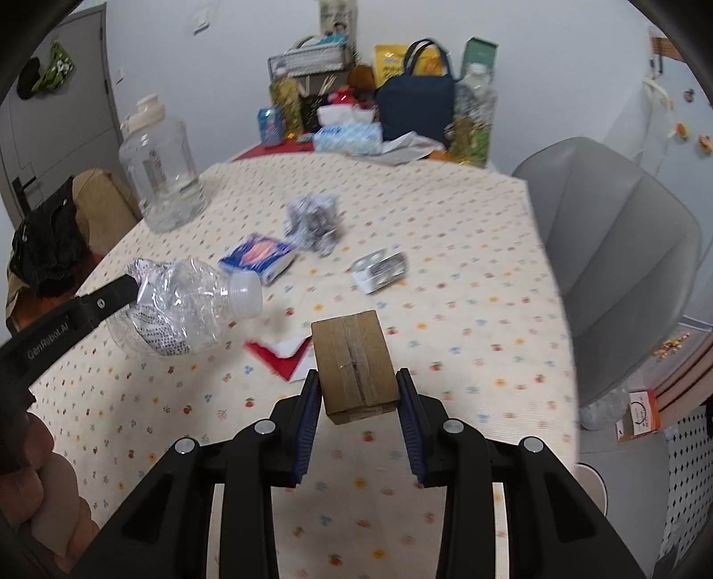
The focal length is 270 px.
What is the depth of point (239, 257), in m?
0.265
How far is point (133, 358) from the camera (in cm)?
20.3
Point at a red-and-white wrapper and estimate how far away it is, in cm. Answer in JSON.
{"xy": [283, 352], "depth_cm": 20.9}
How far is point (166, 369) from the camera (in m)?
0.198
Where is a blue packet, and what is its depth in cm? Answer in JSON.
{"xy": [261, 256], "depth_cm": 25.9}
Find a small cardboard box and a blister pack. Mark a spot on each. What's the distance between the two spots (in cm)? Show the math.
Small cardboard box: at (354, 365), depth ≈ 11.4 cm
Blister pack: at (379, 270), depth ≈ 23.0 cm
Gap in the image plane ≈ 5.9 cm
Depth gap = 23.0 - 11.4 = 11.6 cm
Total distance = √(gap in the image plane² + depth gap²) = √(5.9² + 11.6²) = 13.0 cm
